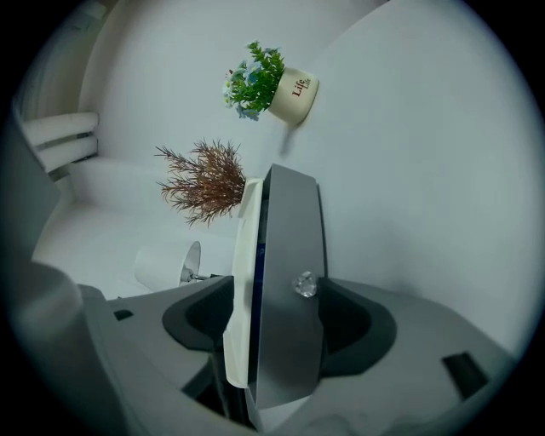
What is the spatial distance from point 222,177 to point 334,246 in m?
0.25

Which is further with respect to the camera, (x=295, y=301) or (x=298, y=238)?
(x=298, y=238)

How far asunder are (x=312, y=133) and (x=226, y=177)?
19.1cm

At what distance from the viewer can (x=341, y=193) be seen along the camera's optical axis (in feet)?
0.36

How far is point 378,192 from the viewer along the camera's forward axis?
75mm

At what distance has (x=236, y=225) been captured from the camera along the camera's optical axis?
0.90 metres

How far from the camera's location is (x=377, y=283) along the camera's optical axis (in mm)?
61

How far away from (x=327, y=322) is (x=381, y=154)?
0.414 feet

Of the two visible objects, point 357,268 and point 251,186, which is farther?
point 251,186

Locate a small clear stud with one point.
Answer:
(305, 284)

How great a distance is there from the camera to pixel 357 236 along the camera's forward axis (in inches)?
3.40

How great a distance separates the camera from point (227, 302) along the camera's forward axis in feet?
0.25

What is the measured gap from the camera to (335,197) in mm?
117

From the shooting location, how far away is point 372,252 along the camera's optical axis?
0.233 feet

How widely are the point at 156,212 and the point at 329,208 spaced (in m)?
1.11

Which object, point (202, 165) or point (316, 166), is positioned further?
point (202, 165)

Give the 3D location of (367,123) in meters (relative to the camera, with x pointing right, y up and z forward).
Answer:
(0.085, 0.085, 0.087)

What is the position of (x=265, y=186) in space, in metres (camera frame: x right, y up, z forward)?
(-0.010, 0.032, 0.139)
